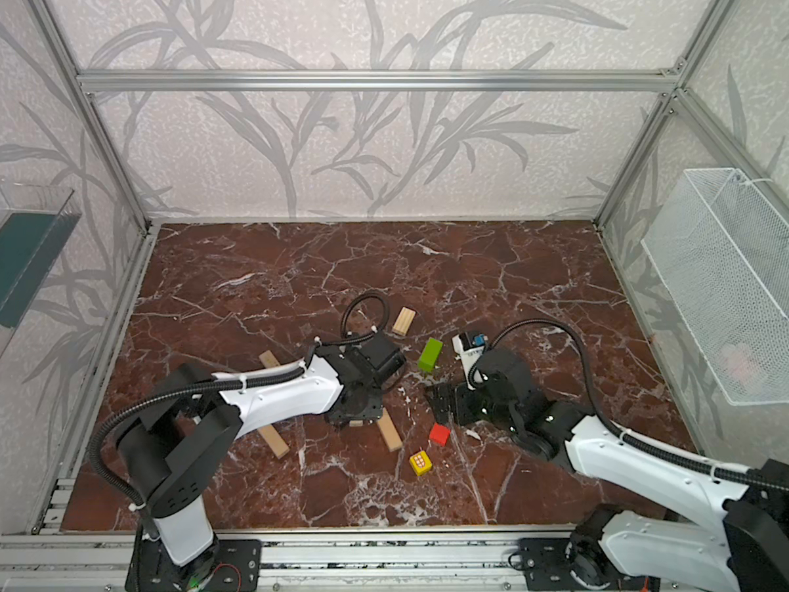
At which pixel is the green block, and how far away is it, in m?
(430, 353), 0.977 m
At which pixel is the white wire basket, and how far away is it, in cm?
(744, 323), 80.8 cm
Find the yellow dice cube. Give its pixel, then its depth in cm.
(421, 463), 83.9 cm
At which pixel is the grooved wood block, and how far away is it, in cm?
(406, 316), 104.2 cm
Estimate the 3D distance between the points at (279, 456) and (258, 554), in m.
0.155
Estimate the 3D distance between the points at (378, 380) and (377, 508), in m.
0.253
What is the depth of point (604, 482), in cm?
83.5
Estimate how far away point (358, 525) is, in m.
0.797
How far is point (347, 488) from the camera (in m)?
0.829
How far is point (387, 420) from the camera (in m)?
0.899
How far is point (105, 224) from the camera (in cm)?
112.7
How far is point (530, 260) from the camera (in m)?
1.169
